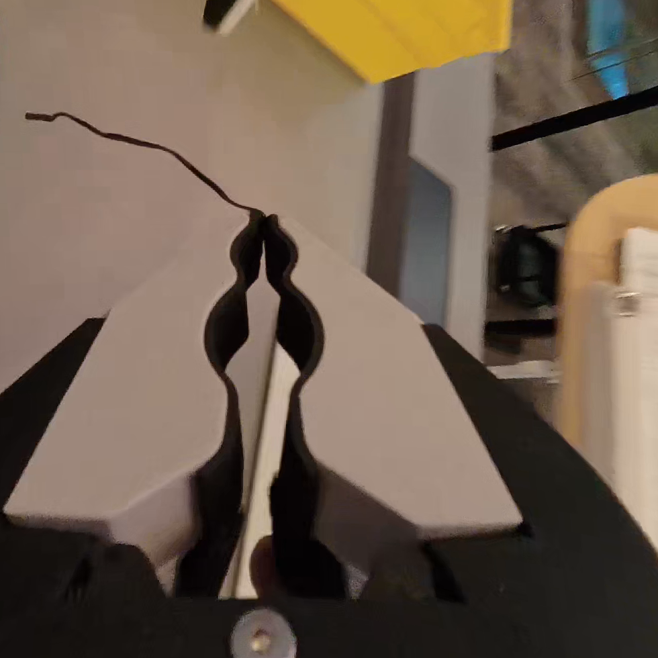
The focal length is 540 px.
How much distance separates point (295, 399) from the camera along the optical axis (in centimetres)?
8.1

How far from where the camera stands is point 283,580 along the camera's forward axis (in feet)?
0.927

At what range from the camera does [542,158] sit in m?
2.724

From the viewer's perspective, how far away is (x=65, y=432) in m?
0.072

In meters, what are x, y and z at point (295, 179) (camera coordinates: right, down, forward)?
(-0.026, -0.103, 0.354)

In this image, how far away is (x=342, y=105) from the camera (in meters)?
0.396

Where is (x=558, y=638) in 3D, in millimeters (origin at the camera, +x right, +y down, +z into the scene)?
(22, 30, 61)

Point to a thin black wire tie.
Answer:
[138, 143]

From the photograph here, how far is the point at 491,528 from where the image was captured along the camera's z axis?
0.229ft

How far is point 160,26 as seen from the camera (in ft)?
0.898

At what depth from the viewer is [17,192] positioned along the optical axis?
218 millimetres
